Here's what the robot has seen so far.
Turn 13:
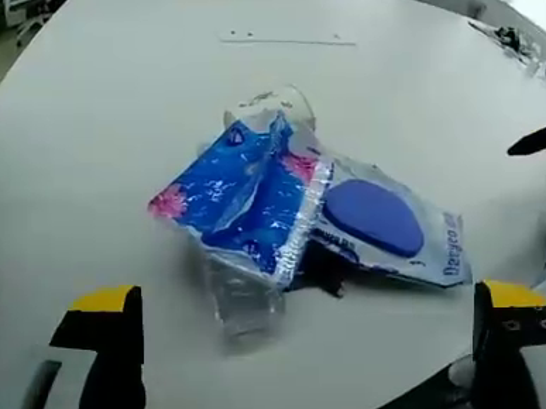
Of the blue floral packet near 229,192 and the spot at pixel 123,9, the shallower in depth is the blue floral packet near 229,192.
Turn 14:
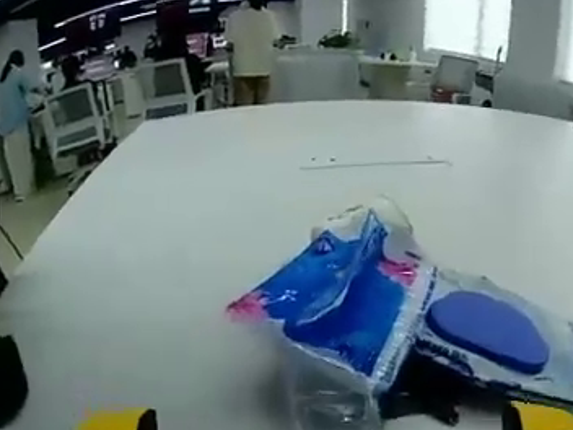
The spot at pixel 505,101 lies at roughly 141.1cm from the camera.
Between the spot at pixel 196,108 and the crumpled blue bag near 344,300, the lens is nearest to the crumpled blue bag near 344,300.
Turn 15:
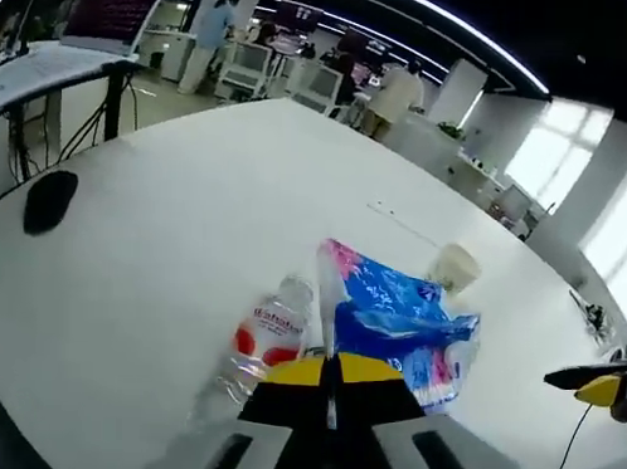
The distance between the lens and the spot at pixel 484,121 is 500.3cm.
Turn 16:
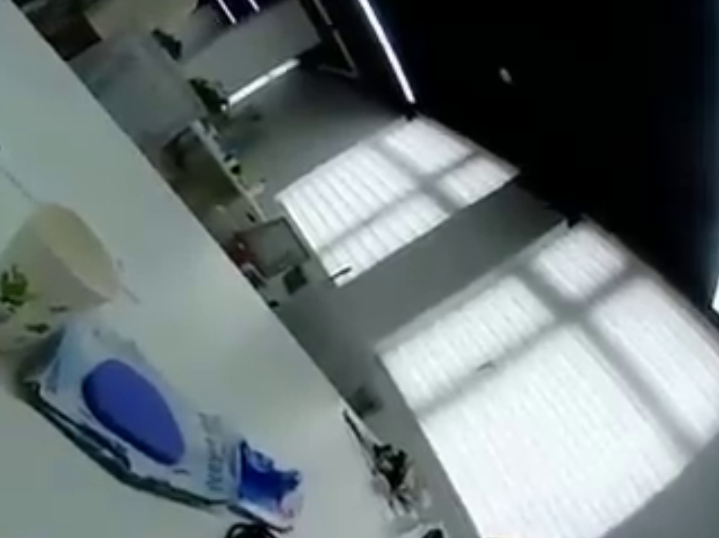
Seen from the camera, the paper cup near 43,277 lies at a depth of 21.2cm.
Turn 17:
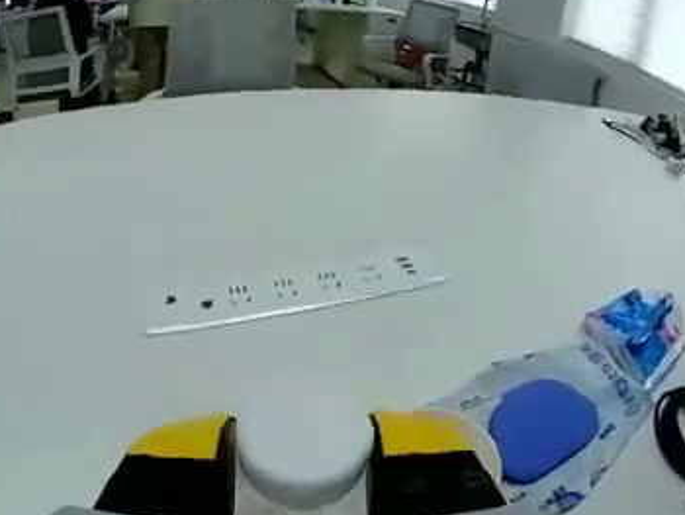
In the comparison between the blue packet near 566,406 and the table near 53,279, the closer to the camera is the blue packet.
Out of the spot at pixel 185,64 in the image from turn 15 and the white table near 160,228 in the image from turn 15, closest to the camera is the white table near 160,228 in the image from turn 15.
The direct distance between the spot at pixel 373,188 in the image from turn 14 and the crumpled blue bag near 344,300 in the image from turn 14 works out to 33.6cm.
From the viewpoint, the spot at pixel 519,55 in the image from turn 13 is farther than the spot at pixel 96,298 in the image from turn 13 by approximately 86.7cm.
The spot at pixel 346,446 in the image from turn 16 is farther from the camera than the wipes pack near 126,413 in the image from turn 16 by 81.2cm.
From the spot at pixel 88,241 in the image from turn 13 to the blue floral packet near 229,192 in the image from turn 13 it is 15.9cm.
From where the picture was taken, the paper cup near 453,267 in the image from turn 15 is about 30.8cm away.
